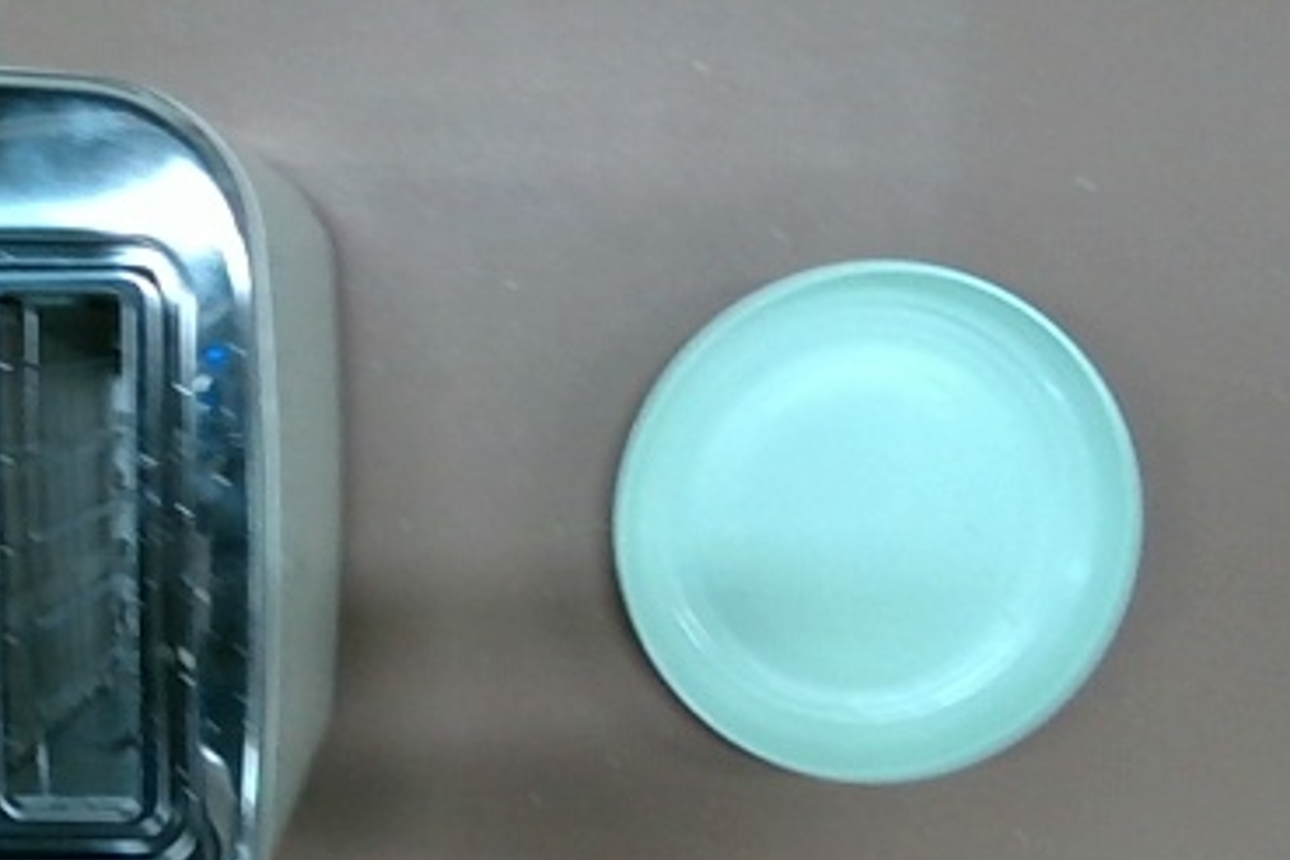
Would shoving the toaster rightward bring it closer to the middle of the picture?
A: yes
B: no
A: yes
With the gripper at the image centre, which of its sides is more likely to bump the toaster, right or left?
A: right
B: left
B: left
